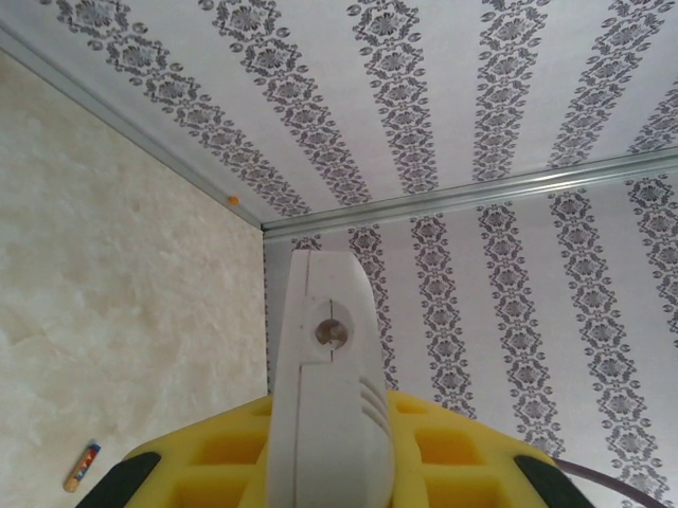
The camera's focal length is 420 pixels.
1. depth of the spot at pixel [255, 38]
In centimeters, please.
44.9 cm
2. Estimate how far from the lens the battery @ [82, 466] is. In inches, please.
15.1 in
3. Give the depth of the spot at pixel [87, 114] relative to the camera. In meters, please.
0.465 m
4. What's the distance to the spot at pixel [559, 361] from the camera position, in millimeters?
733 mm
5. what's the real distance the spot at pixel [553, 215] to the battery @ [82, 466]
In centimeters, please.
82.3 cm
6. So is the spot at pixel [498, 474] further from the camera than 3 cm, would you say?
yep
